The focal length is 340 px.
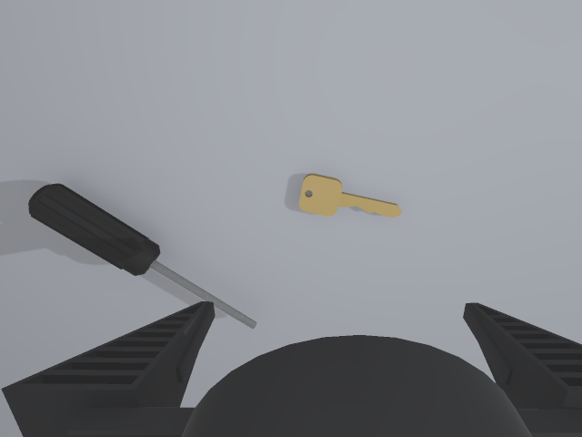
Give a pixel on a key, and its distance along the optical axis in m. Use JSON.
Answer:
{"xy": [335, 198], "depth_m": 0.175}

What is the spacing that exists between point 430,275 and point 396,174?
2.62 inches

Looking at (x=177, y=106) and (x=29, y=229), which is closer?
(x=177, y=106)

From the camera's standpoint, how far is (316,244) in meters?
0.19

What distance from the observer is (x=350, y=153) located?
168 mm

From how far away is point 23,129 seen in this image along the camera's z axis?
0.18 m

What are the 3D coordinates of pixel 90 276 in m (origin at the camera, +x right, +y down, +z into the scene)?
(-0.120, 0.035, 0.216)

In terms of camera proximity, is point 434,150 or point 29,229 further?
point 29,229

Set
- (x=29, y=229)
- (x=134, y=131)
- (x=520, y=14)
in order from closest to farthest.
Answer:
(x=520, y=14) → (x=134, y=131) → (x=29, y=229)

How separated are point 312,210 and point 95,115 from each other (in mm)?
117

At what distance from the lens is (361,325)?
0.693 feet

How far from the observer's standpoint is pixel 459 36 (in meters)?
0.14

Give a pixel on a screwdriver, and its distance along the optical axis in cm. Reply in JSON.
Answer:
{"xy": [110, 238], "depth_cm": 18.0}

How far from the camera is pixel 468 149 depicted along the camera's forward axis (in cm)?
16.1

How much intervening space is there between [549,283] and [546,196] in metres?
0.06

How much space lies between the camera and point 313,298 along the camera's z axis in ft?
0.68

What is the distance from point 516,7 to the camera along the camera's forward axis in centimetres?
13.5

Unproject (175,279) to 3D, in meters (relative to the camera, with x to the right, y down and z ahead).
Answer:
(-0.064, 0.034, 0.194)

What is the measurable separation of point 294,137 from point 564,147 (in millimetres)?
134
